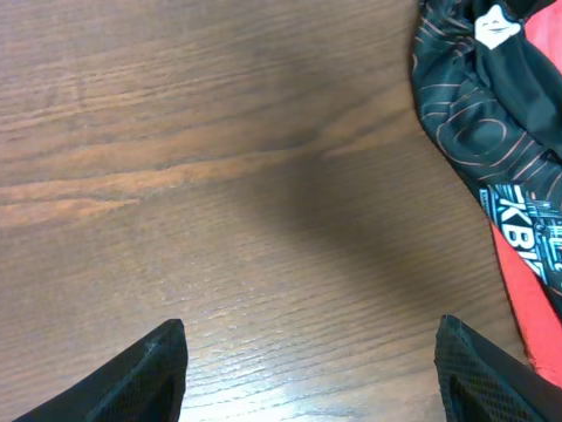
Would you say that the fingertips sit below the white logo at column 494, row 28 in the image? Yes.
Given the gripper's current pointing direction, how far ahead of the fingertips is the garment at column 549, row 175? 17.4 cm along the approach axis.
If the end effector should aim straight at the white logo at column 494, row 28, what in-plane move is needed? Approximately 13.5 cm right and 7.7 cm up.
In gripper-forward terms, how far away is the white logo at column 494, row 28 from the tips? About 23.4 cm, forward only.
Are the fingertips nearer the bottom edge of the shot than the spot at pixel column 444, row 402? No.
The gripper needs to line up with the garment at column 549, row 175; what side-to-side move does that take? About 16.4 cm right.
